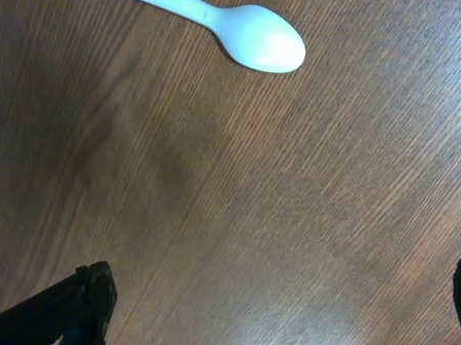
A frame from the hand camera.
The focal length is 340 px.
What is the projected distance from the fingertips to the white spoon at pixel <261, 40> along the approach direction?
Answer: About 12.9 cm, forward only.
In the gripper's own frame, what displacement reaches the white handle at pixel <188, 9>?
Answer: The gripper should go 5.2 cm to the left, 6.9 cm up and 14.2 cm forward.
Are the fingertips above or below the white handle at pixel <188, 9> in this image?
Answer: In the image, the fingertips are below the white handle at pixel <188, 9>.
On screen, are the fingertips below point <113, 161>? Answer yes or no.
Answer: Yes.
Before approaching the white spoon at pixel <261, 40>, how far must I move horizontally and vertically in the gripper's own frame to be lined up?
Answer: To center the white spoon at pixel <261, 40> on the tool axis, the gripper moves 0.9 cm to the left and 5.3 cm up.
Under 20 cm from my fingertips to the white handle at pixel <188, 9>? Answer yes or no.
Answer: yes
